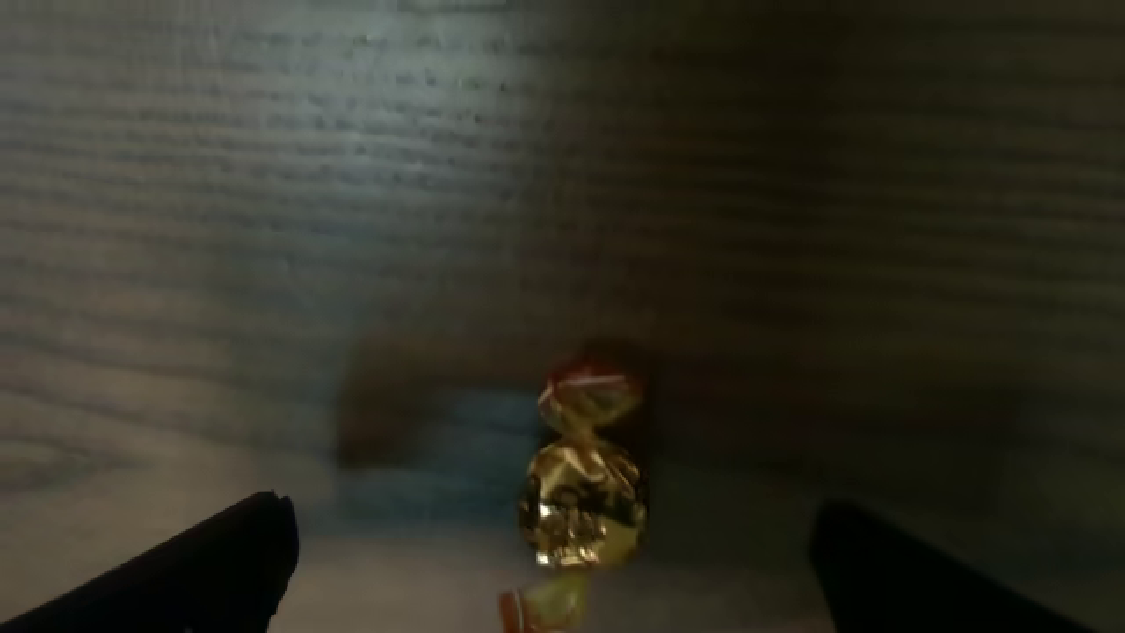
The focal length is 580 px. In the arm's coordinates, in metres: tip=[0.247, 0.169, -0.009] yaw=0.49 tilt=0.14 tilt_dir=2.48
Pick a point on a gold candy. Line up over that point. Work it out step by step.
Gold candy: pixel (580, 502)
Spot straight below the gripper: (561, 498)
Gap right in the picture ~ 0.004 m
Gap up in the picture ~ 0.001 m
Picture right, in the arm's axes = (cos(yaw), sin(yaw)) = (cos(0.49), sin(0.49)) = (0.882, 0.471)
Picture up, in the arm's axes = (-sin(yaw), cos(yaw)) = (-0.471, 0.882)
Move = gap right * picture right + gap up * picture up = 0.004 * (0.882, 0.471) + 0.001 * (-0.471, 0.882) = (0.003, 0.003) m
Target = tip + move = (0.247, 0.169) + (0.003, 0.003) = (0.250, 0.172) m
Distance to move = sqrt(0.003**2 + 0.003**2) = 0.004 m
Lined up to begin with (within 0.02 m)? 0.004 < 0.02, so yes
